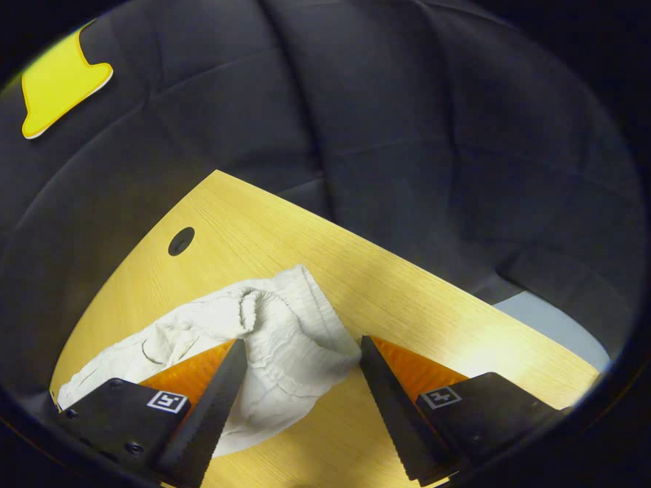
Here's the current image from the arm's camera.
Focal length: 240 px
Q1. What's the depth to the trousers at x=275, y=340?
A1. 13.6cm

Q2. What's the distance between the trousers at x=275, y=340 and the surface at x=309, y=119?
A2. 42.9cm

Q3. Which has the larger depth value, the surface at x=445, y=387 or the surface at x=427, y=297?
A3. The surface at x=427, y=297

Q4. Depth to the surface at x=315, y=305, please.
A4. 16.6cm

